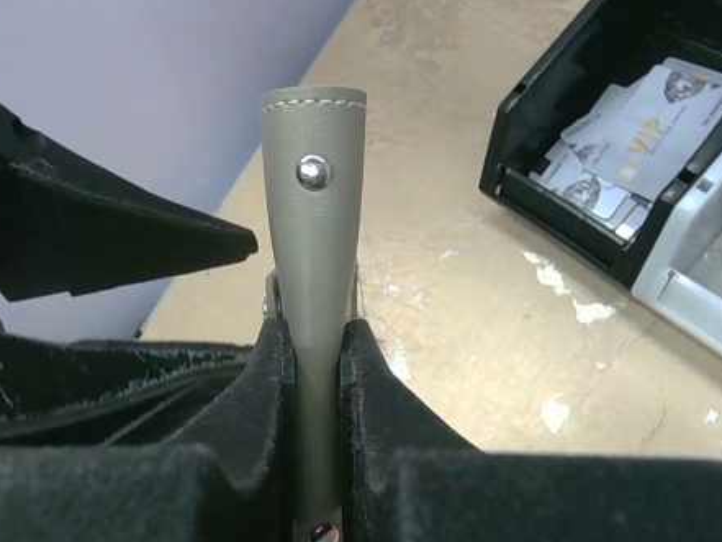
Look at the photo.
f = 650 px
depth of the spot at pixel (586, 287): 42.3 cm
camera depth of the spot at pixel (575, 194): 42.7 cm
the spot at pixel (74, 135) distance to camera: 48.9 cm
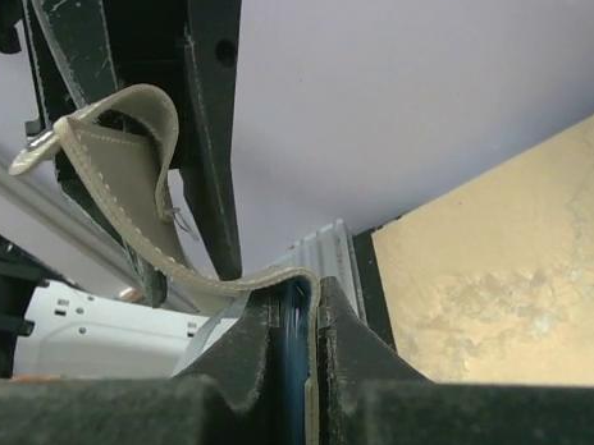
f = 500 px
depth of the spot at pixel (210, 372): 7.8 cm
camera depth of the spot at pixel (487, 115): 62.6 cm
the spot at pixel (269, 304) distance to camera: 11.6 cm
